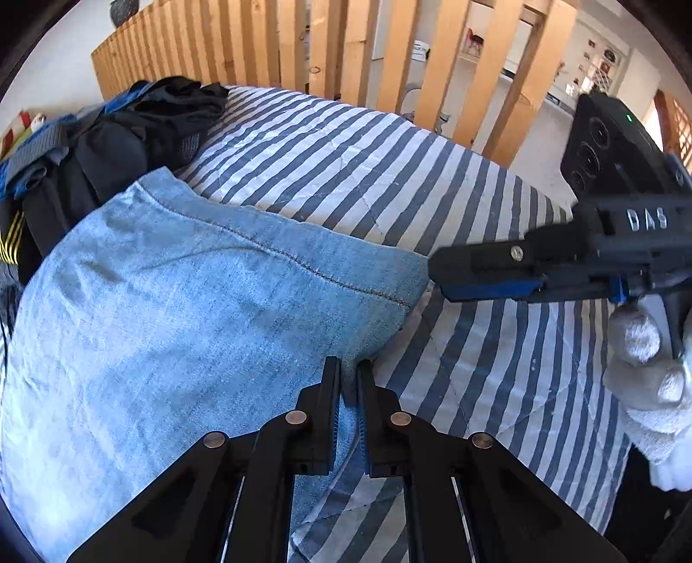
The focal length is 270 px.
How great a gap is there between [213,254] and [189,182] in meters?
0.12

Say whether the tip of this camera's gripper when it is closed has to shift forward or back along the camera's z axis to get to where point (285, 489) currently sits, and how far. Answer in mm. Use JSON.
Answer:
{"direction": "back", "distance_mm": 79}

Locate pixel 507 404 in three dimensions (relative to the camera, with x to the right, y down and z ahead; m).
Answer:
(0.102, 0.072, 0.139)

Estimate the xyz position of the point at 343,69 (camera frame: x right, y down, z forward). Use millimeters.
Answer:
(-7, -334, 300)

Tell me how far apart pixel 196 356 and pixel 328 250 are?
0.343 ft

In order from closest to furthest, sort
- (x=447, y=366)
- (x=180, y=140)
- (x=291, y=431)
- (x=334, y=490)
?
(x=291, y=431) < (x=334, y=490) < (x=447, y=366) < (x=180, y=140)

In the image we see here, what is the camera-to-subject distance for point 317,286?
0.16 m

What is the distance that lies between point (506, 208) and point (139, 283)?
31.4cm

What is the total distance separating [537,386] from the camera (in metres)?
0.14

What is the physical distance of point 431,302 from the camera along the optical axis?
0.17 metres

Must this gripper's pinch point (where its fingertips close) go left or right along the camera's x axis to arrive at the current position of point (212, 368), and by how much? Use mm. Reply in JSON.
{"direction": "left", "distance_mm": 75}

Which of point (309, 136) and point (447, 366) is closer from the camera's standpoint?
point (447, 366)

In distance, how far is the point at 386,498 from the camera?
4.45 inches

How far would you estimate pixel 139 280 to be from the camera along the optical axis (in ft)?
0.46

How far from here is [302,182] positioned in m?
0.21

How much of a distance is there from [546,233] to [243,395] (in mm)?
167

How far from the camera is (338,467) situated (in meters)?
0.12

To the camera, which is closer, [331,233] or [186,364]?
[186,364]

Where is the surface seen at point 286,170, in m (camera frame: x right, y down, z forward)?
(-0.056, -0.110, 0.221)

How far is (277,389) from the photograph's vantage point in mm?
131

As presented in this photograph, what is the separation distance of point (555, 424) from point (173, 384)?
0.25 meters

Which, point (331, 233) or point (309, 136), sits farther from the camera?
point (309, 136)

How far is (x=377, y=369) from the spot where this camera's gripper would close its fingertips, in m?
0.03

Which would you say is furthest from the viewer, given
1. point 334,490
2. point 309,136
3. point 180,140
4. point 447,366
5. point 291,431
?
point 309,136

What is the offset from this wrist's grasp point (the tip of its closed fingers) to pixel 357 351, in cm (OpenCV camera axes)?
(0.5, -0.3, 1.0)

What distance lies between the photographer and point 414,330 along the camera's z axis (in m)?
0.16

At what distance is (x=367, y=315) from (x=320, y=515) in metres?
0.12
